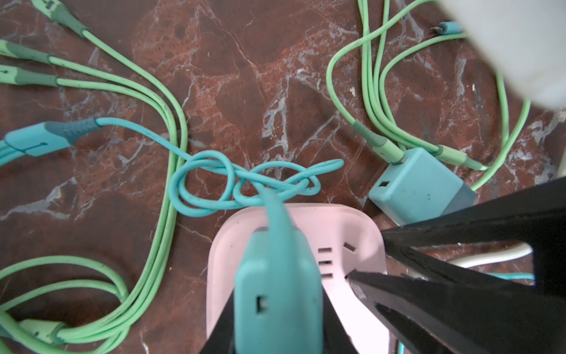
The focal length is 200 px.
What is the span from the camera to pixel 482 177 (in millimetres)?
146

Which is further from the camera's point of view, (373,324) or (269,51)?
(269,51)

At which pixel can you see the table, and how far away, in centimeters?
[276,77], 13.8 centimeters

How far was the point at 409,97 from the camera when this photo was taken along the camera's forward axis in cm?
15.1

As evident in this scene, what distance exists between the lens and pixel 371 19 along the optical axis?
14.9 centimetres

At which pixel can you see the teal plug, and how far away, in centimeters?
(277,291), 5.6 centimeters

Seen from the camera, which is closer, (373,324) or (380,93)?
(373,324)

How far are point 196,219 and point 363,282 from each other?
0.334 feet

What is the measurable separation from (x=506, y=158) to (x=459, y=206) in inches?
3.58

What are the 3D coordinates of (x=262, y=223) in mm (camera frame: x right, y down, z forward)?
(-10, 22, 101)

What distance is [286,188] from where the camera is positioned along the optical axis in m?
0.10

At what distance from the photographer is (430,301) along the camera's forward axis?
0.210ft

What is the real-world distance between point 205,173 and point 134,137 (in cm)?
4.9

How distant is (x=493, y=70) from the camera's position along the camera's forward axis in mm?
161

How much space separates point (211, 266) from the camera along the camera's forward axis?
3.92 inches

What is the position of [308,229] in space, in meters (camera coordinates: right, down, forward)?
(0.014, 0.027, 0.106)

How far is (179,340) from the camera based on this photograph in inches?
4.86

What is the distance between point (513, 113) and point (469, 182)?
6.8 centimetres

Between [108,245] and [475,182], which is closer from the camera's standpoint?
[108,245]

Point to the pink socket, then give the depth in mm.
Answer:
(352, 233), 110 mm
